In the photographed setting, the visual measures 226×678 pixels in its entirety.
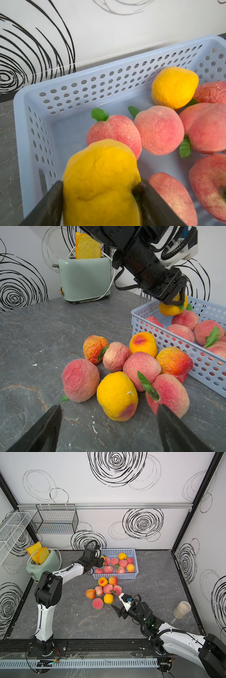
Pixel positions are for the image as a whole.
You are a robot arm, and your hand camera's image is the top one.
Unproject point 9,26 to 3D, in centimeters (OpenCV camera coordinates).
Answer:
(-16.4, -12.9, 18.5)

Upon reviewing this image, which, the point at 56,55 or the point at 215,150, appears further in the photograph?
the point at 56,55

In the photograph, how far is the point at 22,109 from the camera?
0.448 ft

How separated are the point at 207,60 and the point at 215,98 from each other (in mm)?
85

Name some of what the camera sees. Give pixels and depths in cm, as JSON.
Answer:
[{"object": "pink peach", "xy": [114, 133], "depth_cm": 15.1}, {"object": "blue basket", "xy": [77, 88], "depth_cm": 18.5}, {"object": "yellow peach", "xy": [97, 162], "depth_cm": 8.1}]

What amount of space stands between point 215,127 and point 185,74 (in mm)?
81

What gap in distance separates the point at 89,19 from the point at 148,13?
0.131m

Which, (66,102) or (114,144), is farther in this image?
(66,102)

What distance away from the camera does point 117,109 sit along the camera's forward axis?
0.792ft

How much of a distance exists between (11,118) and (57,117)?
87 millimetres

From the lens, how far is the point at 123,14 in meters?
0.256

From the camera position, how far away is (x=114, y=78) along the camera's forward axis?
0.205m

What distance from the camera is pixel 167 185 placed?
0.145 metres

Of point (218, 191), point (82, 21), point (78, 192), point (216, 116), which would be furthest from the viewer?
point (82, 21)

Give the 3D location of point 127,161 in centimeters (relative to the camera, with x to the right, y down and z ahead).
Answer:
(1.0, 3.1, 8.7)

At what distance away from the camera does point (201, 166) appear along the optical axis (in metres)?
0.172

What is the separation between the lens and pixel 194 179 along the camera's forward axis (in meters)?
0.176

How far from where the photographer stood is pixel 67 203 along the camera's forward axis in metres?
0.073
